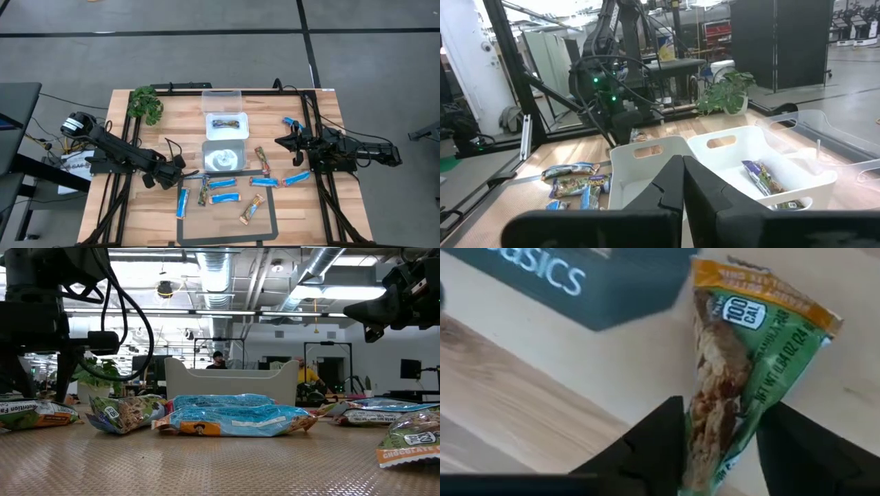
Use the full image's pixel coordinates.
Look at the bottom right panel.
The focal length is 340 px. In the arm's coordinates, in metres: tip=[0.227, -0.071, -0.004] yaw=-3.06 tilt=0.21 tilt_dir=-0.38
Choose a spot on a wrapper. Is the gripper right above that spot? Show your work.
Wrapper: pixel (714, 428)
Where the gripper would land: (722, 412)
Gap right in the picture ≈ -0.001 m
Gap up in the picture ≈ 0.002 m
Picture right, in the arm's axes = (cos(yaw), sin(yaw)) = (cos(-3.06), sin(-3.06)) = (-0.997, -0.082)
Picture up, in the arm's axes = (-sin(yaw), cos(yaw)) = (0.082, -0.997)
Move = gap right × picture right + gap up × picture up = -0.001 × (-0.997, -0.082) + 0.002 × (0.082, -0.997) = (0.001, -0.002) m
Goal = tip + move = (0.227, -0.071) + (0.001, -0.002) = (0.228, -0.073) m
Length of the move = √(0.001² + (-0.002)²) = 0.002 m
Lined up (within 0.02 m)? 0.002 < 0.02, so yes
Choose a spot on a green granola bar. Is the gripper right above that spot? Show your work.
Green granola bar: pixel (747, 354)
Where the gripper would land: (722, 412)
Gap right in the picture ≈ 0.007 m
Gap up in the picture ≈ 0.022 m
Picture right, in the arm's axes = (cos(yaw), sin(yaw)) = (cos(-3.06), sin(-3.06)) = (-0.997, -0.082)
Picture up, in the arm's axes = (-sin(yaw), cos(yaw)) = (0.082, -0.997)
Move = gap right × picture right + gap up × picture up = 0.007 × (-0.997, -0.082) + 0.022 × (0.082, -0.997) = (-0.005, -0.023) m
Goal = tip + move = (0.227, -0.071) + (-0.005, -0.023) = (0.222, -0.094) m
Length of the move = √((-0.005)² + (-0.023)²) = 0.024 m
Lined up (within 0.02 m)? 0.024 ≥ 0.02, so no
